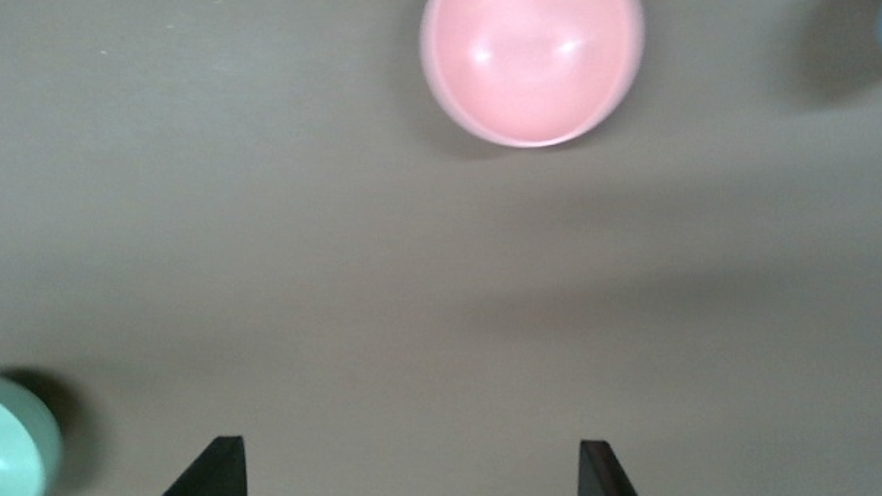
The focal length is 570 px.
<question>You're trying to reach the green bowl located at (21, 427). Move left or right? Use a full sentence.</question>
<answer>In the photo, the green bowl located at (21, 427) is found to the left of the gripper.</answer>
